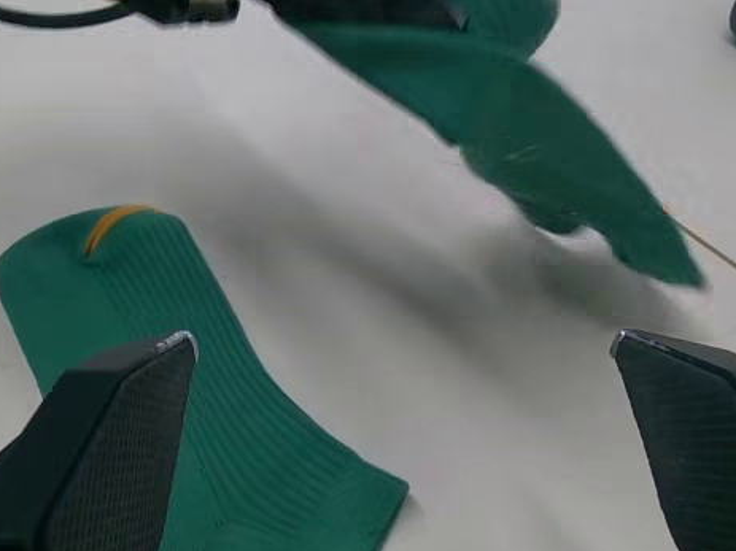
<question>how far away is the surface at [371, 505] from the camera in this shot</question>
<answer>7.2 in</answer>
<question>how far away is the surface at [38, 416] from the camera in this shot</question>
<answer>2.6 in</answer>
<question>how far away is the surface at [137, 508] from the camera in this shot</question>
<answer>3.0 in</answer>
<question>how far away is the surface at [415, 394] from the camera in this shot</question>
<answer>8.6 in</answer>
